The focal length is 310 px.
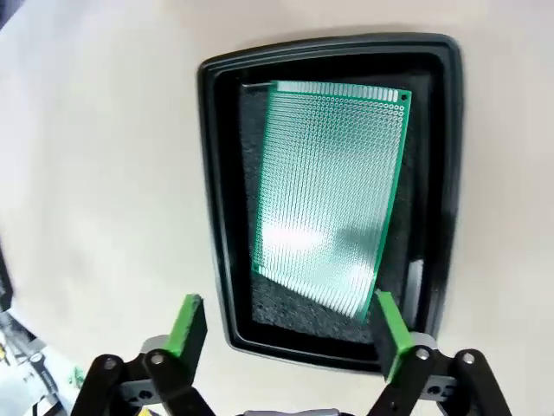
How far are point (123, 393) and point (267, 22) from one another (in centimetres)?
20.0

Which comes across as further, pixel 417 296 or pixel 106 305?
pixel 106 305

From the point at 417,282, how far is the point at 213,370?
0.21 meters

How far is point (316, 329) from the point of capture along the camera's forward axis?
0.649 ft

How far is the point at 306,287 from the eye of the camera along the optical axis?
0.631ft

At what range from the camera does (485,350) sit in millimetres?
163

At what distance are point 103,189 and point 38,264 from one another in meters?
0.25

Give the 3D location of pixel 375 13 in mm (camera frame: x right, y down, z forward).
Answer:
(54, -111, 141)

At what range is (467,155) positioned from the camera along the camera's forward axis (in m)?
0.14

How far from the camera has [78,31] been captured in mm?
229

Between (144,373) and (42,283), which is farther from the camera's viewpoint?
(42,283)

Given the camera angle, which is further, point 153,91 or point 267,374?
point 267,374

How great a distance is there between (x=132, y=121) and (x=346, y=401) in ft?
0.94

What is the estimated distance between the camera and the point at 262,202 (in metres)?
0.19

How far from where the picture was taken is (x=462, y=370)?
79 mm

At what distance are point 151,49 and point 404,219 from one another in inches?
8.41

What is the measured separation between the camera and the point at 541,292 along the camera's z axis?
0.14 meters

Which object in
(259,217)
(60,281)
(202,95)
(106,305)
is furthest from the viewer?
(60,281)

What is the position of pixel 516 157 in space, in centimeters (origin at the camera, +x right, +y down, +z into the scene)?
(13.0, -3.1, 13.2)

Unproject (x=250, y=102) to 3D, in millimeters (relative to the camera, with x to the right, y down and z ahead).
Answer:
(-16, -66, 175)

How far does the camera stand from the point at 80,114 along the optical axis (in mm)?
250

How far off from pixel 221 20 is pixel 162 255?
0.19 m

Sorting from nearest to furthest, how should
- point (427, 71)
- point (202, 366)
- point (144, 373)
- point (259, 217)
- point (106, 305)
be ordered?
1. point (144, 373)
2. point (427, 71)
3. point (259, 217)
4. point (202, 366)
5. point (106, 305)
